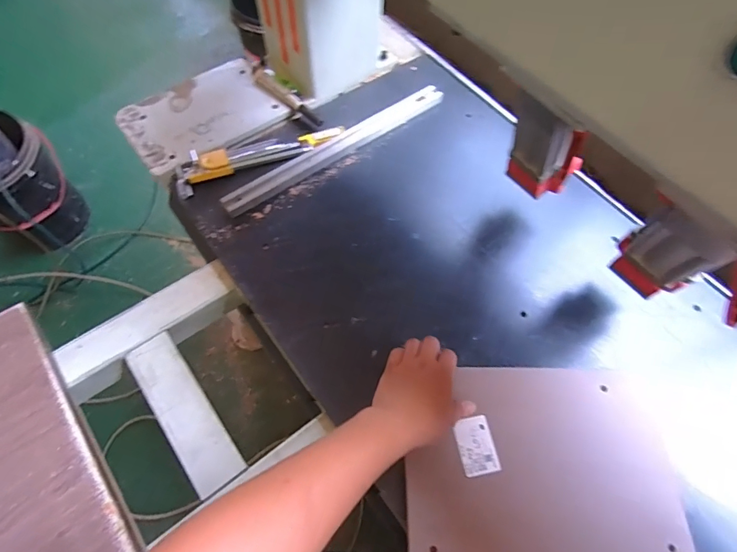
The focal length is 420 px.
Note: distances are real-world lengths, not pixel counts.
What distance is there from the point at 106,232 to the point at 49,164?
0.304 metres

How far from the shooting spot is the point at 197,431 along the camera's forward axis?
51.6cm

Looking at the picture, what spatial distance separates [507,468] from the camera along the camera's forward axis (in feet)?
1.620

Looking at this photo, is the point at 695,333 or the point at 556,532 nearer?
the point at 556,532

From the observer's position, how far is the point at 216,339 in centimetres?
135.9

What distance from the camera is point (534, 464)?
1.627ft

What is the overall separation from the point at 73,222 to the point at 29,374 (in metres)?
1.172

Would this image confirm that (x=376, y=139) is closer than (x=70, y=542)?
No

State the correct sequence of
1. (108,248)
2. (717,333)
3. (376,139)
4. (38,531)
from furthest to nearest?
1. (108,248)
2. (376,139)
3. (717,333)
4. (38,531)

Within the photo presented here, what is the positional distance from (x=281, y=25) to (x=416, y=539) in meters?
0.738

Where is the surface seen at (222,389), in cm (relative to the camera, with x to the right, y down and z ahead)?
(-45.9, 35.8, 131.7)

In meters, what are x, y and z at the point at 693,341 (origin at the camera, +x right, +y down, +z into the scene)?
(0.428, 0.086, 0.550)

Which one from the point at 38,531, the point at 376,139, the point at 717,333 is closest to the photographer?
the point at 38,531

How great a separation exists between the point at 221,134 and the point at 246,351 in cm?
83.6

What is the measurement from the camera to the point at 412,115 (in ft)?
2.391

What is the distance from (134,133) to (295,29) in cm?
31.0

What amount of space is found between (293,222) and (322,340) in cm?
19.2

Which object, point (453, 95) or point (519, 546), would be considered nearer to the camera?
point (519, 546)

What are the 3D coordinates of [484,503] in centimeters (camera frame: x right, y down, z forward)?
(13.3, 26.0, 47.7)

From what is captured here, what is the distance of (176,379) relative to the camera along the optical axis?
0.533 meters

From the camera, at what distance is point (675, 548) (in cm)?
44.1

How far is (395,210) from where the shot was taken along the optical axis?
63.6 centimetres

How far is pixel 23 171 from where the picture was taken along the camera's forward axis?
4.076 ft
